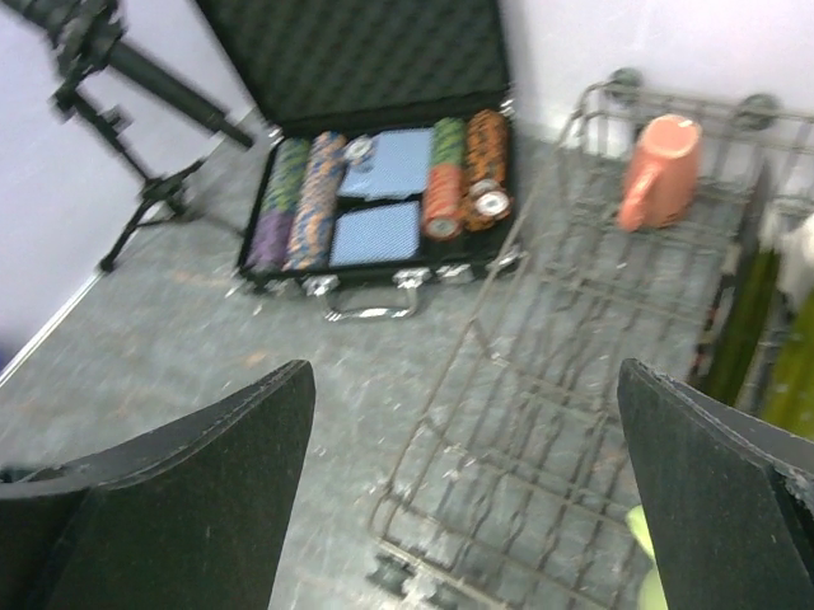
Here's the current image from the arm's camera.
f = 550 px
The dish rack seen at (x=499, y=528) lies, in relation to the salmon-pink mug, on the left side of it in the image.
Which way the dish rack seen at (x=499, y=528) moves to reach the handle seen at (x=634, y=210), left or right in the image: right.
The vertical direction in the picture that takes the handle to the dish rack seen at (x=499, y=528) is down.
